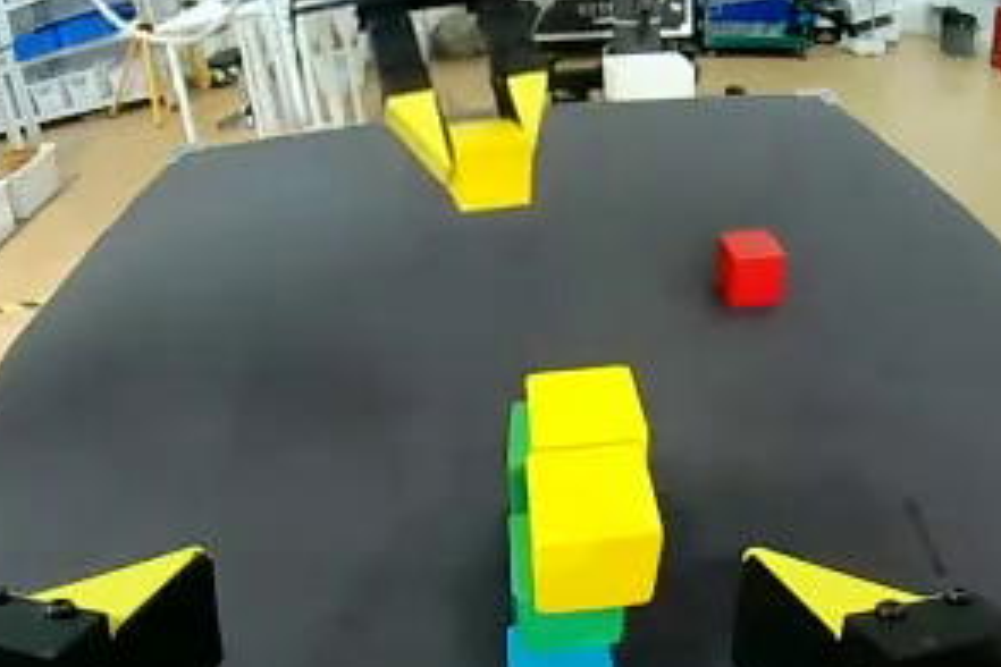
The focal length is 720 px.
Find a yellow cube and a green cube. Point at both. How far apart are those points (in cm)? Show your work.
Yellow cube: at (590, 495), depth ≈ 16.6 cm
Green cube: at (553, 631), depth ≈ 18.6 cm
Gap across the image ≈ 4.6 cm
Depth gap = 18.6 − 16.6 = 2.0 cm
Straight-line distance = √(gap across the image² + depth gap²) = √(4.6² + 2.0²) = 5.0 cm
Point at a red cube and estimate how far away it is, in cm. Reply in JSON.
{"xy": [747, 263], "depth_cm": 36.7}
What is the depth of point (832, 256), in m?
0.414
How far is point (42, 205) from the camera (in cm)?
276.2
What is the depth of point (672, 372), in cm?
33.8
